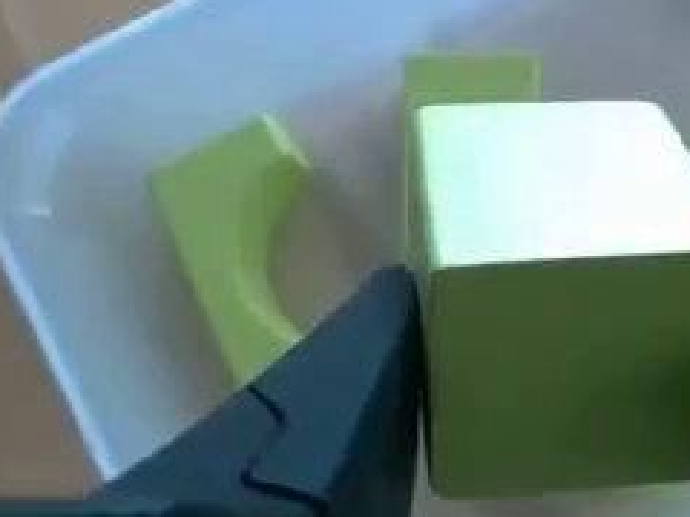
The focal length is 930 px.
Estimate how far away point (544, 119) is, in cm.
10.5
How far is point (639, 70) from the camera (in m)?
0.224
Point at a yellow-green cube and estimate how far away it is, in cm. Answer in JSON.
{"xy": [582, 257], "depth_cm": 8.0}
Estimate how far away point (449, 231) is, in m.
0.084
